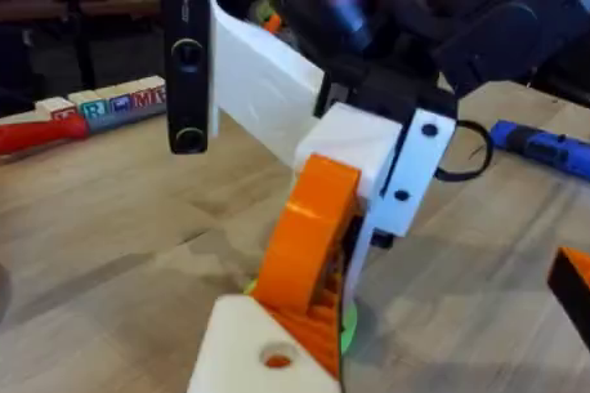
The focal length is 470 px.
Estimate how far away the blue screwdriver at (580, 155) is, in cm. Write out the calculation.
Actual size ≈ 4.2 cm
Opposite edges: (575, 174), (584, 141)
Apparent size = √((584 - 575)² + (174 - 141)²) = 34 px
Distance = focal length · actual size / apparent size = 470 · 4.2 / 34 = 58.1 cm
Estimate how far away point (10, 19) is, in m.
1.164
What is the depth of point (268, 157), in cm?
55.7
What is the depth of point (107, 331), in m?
0.334
